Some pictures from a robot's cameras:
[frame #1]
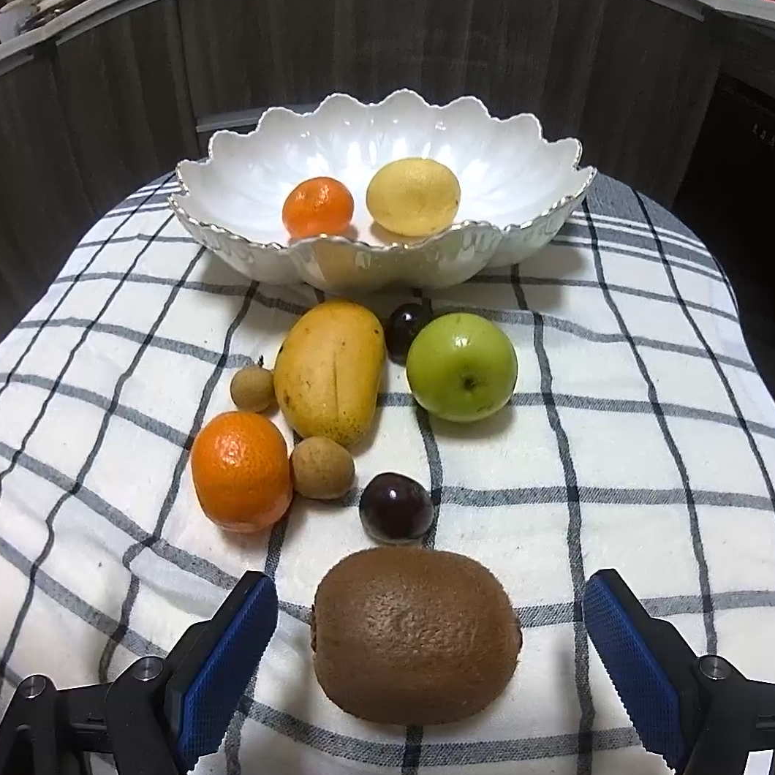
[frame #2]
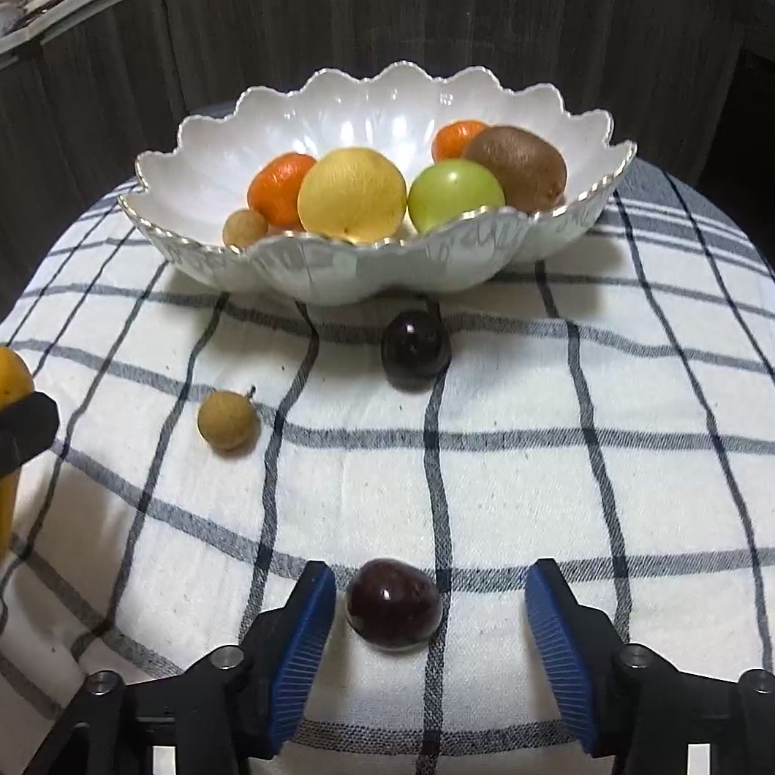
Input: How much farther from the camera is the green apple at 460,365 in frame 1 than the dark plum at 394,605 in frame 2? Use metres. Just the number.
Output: 0.065
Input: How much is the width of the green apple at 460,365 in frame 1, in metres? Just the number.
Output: 0.047
